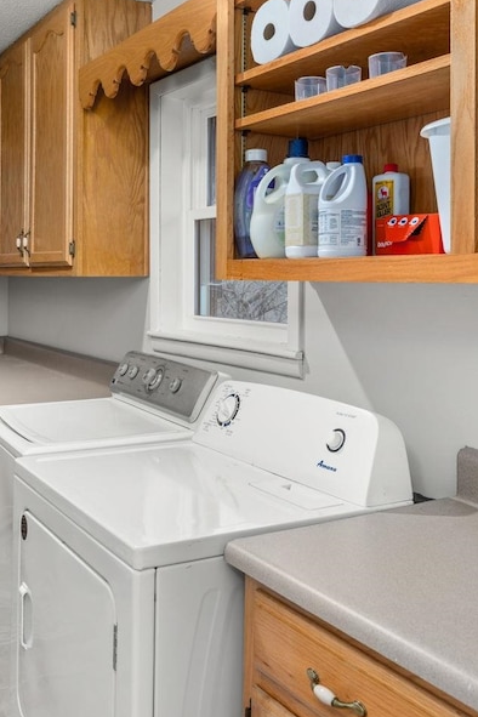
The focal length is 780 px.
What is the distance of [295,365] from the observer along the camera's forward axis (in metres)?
2.04

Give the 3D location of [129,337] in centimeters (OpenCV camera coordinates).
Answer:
(-42, -8, 297)

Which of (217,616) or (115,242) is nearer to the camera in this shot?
(217,616)

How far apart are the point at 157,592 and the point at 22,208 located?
2.07m

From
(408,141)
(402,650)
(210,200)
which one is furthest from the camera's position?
(210,200)

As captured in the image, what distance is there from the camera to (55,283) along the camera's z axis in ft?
12.0

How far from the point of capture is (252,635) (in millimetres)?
1309

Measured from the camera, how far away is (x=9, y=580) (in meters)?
1.98

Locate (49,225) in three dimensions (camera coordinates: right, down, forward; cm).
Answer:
(-69, -48, 274)

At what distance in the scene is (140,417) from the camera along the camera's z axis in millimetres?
2335

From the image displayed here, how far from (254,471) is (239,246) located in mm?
506

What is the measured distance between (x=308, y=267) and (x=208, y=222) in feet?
3.94

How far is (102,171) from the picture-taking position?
8.52 ft

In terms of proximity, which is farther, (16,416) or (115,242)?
(115,242)

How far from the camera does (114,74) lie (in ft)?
7.61

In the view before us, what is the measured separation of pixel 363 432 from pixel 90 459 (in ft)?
2.17

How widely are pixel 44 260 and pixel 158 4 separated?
996mm

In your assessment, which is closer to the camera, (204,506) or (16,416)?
(204,506)

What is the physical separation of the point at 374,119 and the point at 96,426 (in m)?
1.14

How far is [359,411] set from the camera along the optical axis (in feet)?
5.25

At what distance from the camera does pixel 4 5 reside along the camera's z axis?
2642mm

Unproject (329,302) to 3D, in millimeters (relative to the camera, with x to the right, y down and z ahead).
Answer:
(221, -139, 1919)

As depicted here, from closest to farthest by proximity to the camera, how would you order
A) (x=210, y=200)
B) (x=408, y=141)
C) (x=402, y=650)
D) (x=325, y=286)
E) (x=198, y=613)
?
1. (x=402, y=650)
2. (x=198, y=613)
3. (x=408, y=141)
4. (x=325, y=286)
5. (x=210, y=200)
